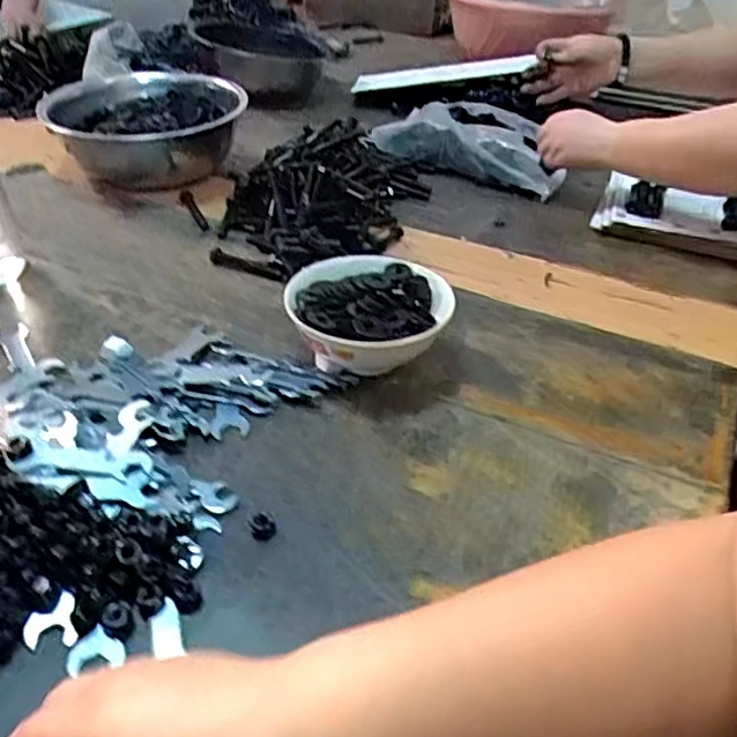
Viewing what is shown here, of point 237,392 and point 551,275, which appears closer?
point 237,392

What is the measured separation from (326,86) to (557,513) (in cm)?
97.1

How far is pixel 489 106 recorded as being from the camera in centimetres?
111.3

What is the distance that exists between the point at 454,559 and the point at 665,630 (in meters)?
0.20

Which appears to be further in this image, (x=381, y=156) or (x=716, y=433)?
(x=381, y=156)

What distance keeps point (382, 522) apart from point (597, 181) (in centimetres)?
64.0

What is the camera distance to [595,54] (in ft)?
3.09

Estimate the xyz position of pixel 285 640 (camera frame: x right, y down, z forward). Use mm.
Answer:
(-48, 160, 420)

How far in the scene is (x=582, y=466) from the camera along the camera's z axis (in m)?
0.54

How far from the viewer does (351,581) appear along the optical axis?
44.9cm

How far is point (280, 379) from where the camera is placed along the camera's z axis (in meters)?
0.59

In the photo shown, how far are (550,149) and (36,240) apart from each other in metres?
0.62

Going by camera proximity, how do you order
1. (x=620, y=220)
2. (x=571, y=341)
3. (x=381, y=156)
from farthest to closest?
(x=381, y=156) → (x=620, y=220) → (x=571, y=341)

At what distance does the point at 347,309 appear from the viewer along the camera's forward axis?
597mm

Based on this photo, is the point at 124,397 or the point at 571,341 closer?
the point at 124,397

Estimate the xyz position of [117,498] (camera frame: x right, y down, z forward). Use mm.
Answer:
(-162, 84, 461)

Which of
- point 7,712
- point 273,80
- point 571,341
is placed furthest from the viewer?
point 273,80

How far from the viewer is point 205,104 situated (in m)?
0.98

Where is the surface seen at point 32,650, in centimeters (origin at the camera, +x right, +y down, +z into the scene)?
(-19.0, 15.9, 40.5)

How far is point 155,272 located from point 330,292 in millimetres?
221

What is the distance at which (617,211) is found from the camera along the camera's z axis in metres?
0.87

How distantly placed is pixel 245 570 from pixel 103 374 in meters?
0.23

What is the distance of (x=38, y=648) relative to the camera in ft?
1.33
